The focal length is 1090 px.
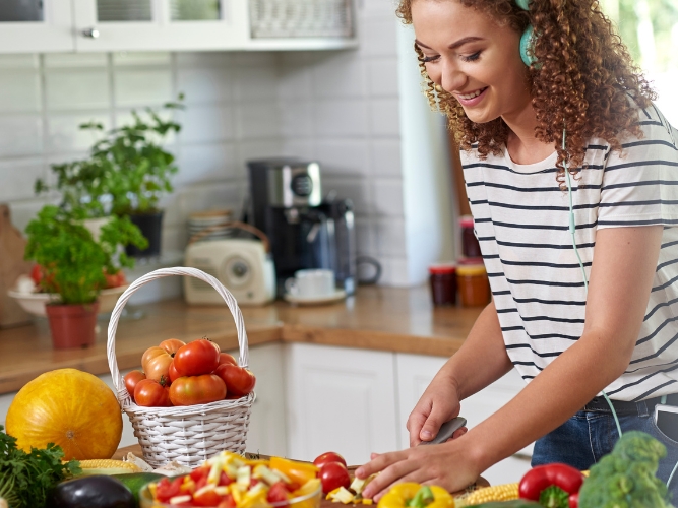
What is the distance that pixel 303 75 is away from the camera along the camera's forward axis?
3.31 m

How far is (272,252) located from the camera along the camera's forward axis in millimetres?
3068

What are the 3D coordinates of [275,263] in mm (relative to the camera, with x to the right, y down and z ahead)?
(-177, 27, 3075)

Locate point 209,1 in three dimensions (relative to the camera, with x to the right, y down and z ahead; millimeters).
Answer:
(-330, -646, 2798)

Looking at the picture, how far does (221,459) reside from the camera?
108 centimetres

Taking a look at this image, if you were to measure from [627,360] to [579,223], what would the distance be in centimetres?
19

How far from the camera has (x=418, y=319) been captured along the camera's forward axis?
264cm

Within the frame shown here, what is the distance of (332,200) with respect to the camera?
3.09 meters

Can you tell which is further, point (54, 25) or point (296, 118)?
point (296, 118)

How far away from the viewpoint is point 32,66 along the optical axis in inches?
112

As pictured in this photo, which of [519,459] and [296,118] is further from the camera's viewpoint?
[296,118]

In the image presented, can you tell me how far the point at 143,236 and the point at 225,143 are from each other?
0.52 metres

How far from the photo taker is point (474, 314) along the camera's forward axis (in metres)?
2.67

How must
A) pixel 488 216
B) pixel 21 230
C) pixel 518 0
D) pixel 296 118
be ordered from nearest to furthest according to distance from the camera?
pixel 518 0, pixel 488 216, pixel 21 230, pixel 296 118

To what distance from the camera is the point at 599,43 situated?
53.5 inches

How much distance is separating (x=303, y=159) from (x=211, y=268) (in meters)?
0.54

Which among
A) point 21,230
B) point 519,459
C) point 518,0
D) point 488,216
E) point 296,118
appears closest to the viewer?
point 518,0

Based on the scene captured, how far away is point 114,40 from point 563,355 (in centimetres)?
165

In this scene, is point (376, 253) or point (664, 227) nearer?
point (664, 227)

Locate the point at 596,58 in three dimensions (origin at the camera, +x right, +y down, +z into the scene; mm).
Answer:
(317, -241, 1335)

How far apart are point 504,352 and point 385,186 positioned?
156cm

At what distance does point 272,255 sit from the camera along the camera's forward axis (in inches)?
121

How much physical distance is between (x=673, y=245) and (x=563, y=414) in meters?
0.28
